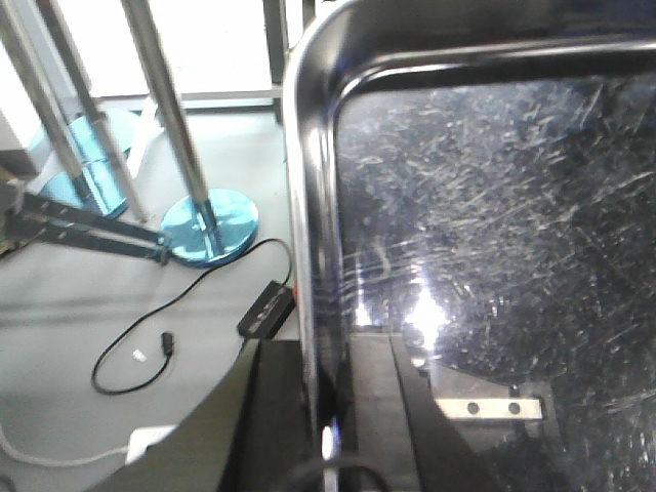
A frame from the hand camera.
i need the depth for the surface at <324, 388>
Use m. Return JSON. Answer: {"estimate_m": 0.110}
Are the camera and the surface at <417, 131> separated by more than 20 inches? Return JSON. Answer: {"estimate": false}
